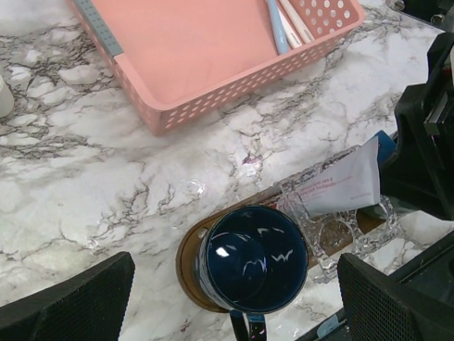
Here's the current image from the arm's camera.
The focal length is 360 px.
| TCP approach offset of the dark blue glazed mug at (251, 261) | 0.119 m |
